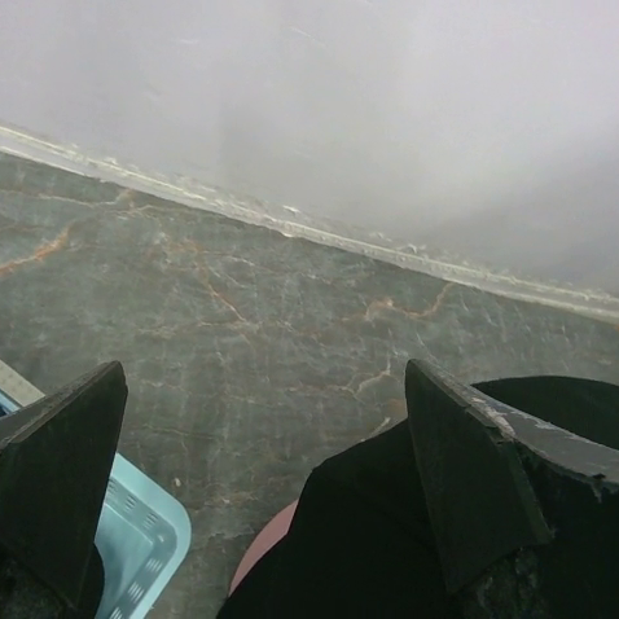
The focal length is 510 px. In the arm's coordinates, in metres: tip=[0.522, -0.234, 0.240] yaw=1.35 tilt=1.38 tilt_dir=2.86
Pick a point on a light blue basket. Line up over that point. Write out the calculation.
Light blue basket: pixel (143, 534)
Where the gripper would land: (172, 488)
Gap right in the image ≈ -0.017 m
Gap up in the image ≈ -0.028 m
Image right, in the arm's axes = (cos(yaw), sin(yaw)) = (cos(1.35), sin(1.35)) = (0.219, 0.976)
Image up, in the arm's axes = (-sin(yaw), cos(yaw)) = (-0.976, 0.219)
Move = gap right × image right + gap up × image up = -0.017 × (0.219, 0.976) + (-0.028) × (-0.976, 0.219) = (0.024, -0.023) m
Target = tip + move = (0.522, -0.234) + (0.024, -0.023) = (0.546, -0.257) m
Length of the move = √(0.024² + (-0.023)²) = 0.033 m
Lined up before moving (within 0.02 m)? 0.033 ≥ 0.02, so no
